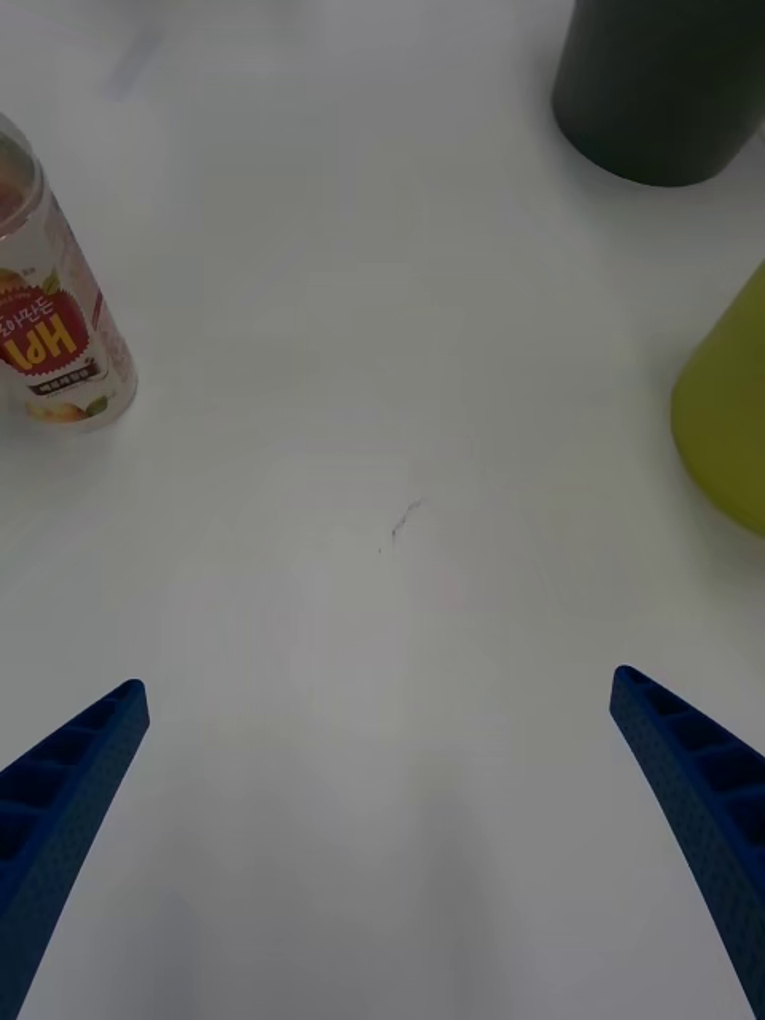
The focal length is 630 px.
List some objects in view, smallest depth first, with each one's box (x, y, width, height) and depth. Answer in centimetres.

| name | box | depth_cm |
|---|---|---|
| clear juice bottle | [0, 115, 137, 314] | 29.5 |
| yellow-green cup | [671, 263, 94, 271] | 35.3 |
| dark green cup | [553, 0, 212, 186] | 41.4 |

